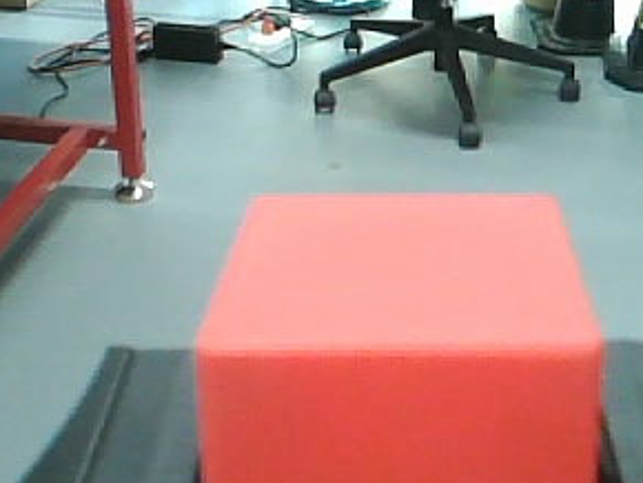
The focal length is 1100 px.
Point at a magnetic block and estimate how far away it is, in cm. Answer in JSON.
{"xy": [400, 348], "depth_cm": 8.4}
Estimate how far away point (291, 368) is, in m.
0.08
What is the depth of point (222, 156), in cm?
239.0
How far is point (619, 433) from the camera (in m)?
0.11
